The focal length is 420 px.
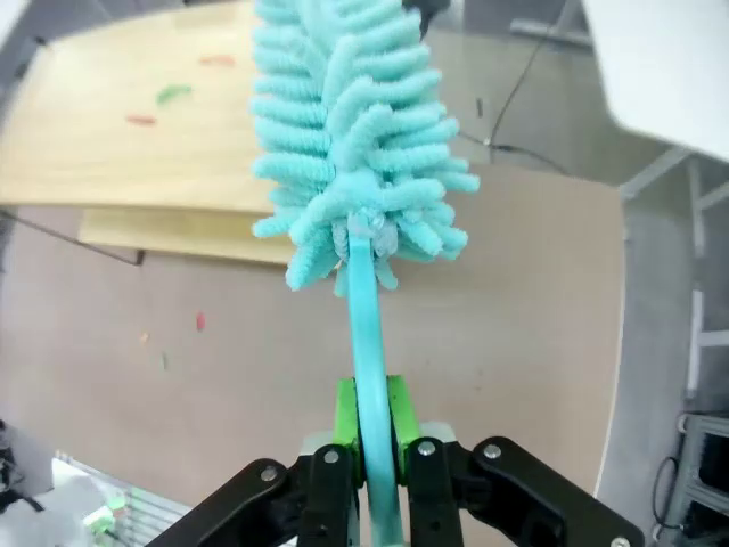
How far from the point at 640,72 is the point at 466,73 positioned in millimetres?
1029

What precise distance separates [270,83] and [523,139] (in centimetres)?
145.9

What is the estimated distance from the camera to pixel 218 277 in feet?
2.066

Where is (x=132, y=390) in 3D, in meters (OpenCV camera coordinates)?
(-0.383, 0.178, 0.624)

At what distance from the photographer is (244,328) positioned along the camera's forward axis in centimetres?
61.6

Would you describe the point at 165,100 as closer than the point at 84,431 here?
Yes

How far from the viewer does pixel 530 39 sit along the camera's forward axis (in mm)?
1412

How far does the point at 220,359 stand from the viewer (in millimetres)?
614

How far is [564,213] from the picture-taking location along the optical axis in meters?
0.537

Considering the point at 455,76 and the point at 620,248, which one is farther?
the point at 455,76

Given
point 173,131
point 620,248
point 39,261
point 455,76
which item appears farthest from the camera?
point 455,76

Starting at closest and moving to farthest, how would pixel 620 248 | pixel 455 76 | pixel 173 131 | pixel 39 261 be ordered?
pixel 173 131, pixel 620 248, pixel 39 261, pixel 455 76

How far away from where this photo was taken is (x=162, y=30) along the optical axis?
1.023ft

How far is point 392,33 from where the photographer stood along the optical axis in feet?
0.423

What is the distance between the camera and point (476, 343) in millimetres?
541

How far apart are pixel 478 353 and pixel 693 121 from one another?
21.98 inches

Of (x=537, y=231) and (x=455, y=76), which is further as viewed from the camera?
(x=455, y=76)

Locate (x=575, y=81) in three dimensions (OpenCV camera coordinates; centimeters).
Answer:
(86.6, -81.1, 134.8)

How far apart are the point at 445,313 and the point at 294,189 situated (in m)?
0.443

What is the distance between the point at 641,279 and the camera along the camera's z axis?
130.8 centimetres

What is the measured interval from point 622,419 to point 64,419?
65.83 inches

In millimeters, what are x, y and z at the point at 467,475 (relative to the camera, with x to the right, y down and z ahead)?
(28, 48, 96)

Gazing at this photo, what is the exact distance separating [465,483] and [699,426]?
1.704 m
